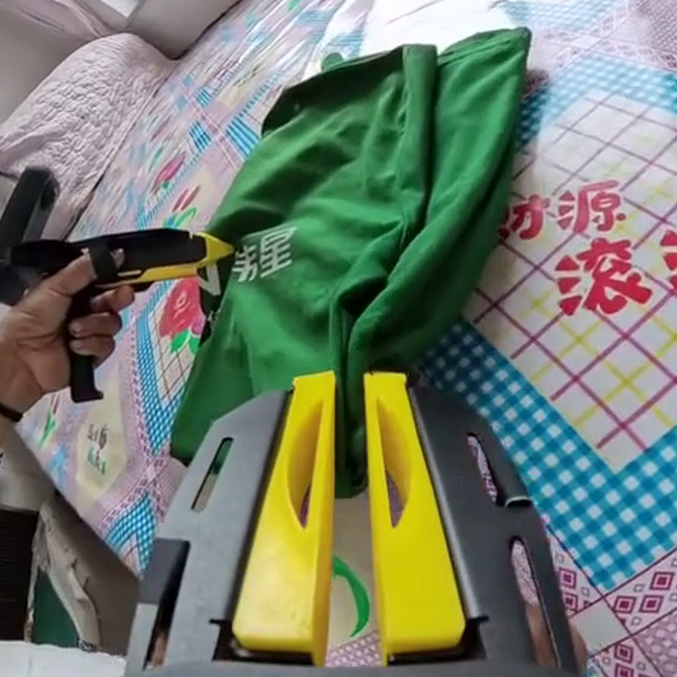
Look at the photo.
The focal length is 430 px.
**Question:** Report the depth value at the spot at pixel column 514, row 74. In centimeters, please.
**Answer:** 31.7 cm

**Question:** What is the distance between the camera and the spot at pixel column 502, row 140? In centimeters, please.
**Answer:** 29.2 cm

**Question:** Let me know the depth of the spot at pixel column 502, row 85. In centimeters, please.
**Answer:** 32.2 cm

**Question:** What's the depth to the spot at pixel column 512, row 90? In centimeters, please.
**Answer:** 31.1 cm

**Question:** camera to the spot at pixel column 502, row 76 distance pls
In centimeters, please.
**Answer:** 32.5 cm

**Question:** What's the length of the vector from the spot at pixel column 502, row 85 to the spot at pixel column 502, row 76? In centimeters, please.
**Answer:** 1.2 cm

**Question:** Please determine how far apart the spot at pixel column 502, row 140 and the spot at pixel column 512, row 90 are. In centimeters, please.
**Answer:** 6.6 cm

